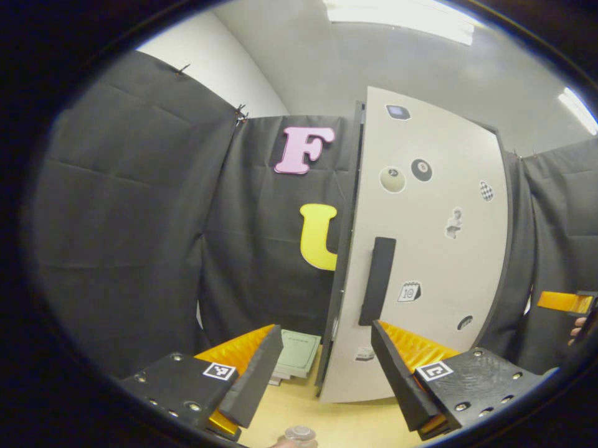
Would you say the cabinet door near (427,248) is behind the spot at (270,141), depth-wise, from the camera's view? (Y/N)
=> N.
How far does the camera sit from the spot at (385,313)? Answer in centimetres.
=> 29.2 centimetres.
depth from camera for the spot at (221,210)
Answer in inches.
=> 38.7 inches.
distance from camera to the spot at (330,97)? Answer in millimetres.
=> 1939 millimetres.
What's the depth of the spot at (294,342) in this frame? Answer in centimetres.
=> 64.6 centimetres.
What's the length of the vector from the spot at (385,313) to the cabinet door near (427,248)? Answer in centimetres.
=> 15.0 centimetres.
